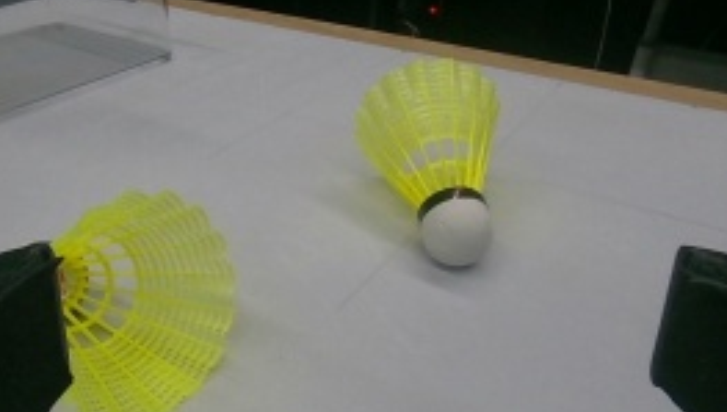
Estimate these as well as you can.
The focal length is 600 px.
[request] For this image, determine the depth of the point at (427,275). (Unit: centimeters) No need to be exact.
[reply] 23 cm.
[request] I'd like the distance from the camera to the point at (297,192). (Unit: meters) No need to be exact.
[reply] 0.28 m.
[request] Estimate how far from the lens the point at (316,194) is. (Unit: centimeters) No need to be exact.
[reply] 28 cm.
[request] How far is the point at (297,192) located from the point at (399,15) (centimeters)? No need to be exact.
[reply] 160 cm.
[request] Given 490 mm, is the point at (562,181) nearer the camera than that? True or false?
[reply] True.
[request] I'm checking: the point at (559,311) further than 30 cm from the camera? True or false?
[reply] False.
